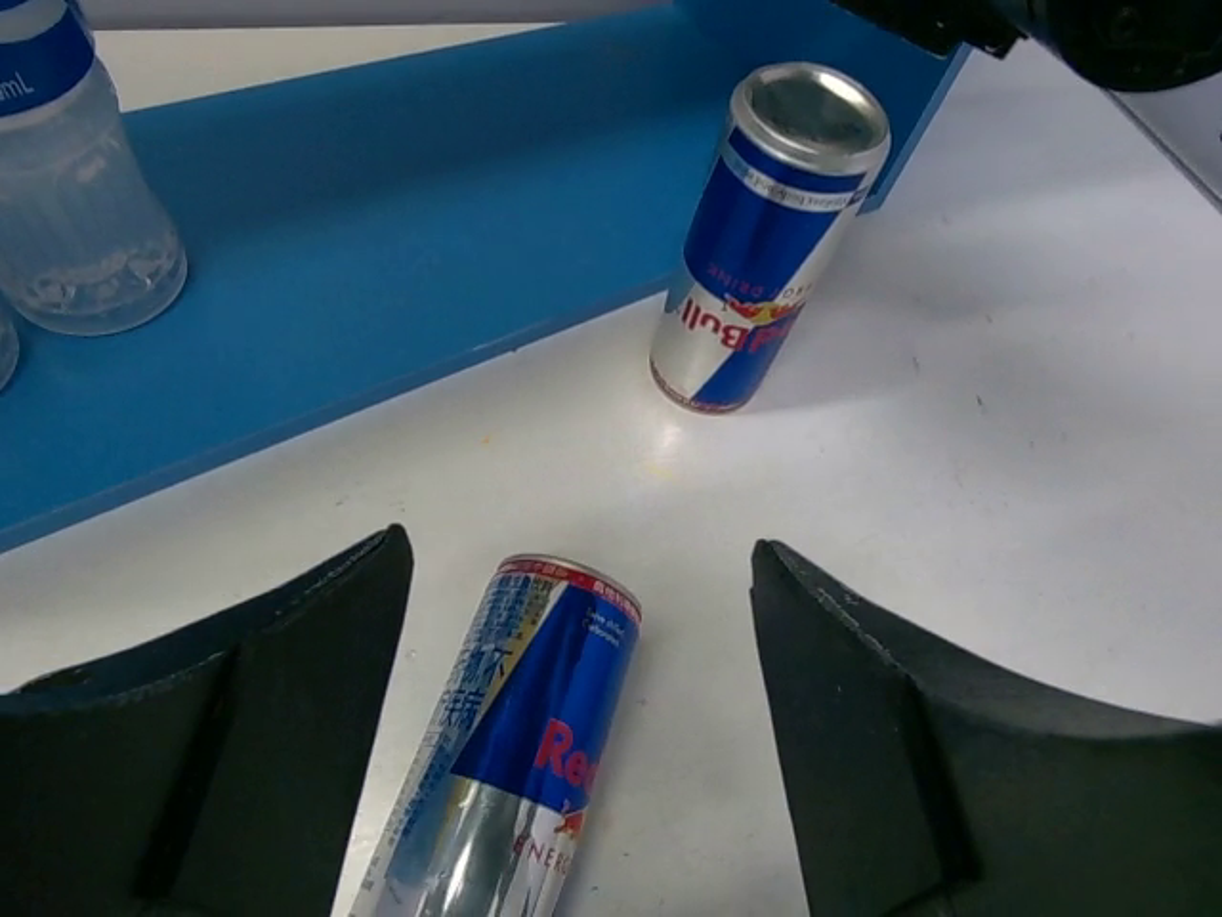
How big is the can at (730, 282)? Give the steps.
Physical span ~ 14.0 cm
Opposite edges: (673, 398), (835, 73)
Span in pixels = sqrt((835 - 673)**2 + (398 - 73)**2) = 363 px
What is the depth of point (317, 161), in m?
0.359
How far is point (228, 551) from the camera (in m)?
0.267
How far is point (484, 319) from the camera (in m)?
0.326
